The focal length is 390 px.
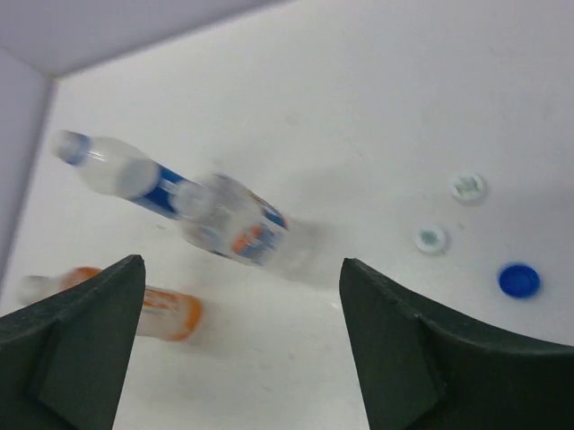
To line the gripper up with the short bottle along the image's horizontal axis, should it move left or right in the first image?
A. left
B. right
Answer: A.
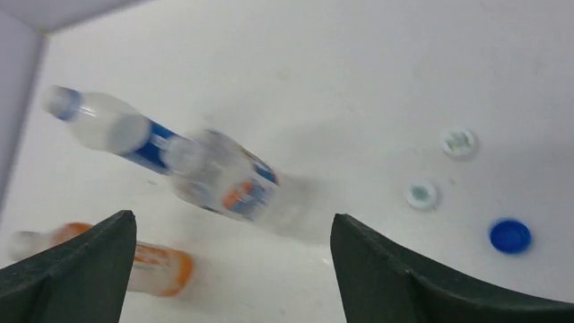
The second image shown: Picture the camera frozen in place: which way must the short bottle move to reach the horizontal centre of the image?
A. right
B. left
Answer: A.
